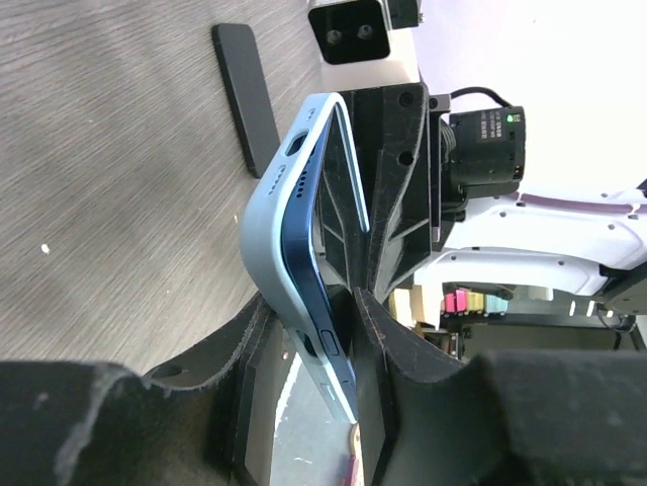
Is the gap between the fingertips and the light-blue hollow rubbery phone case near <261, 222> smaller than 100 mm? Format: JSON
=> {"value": true}
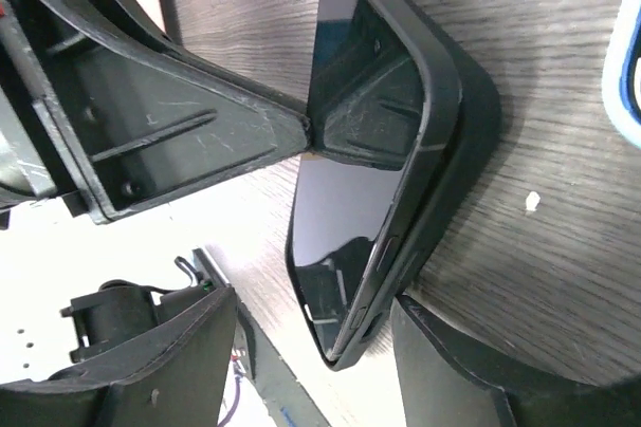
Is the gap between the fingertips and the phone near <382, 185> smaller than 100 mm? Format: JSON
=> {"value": true}
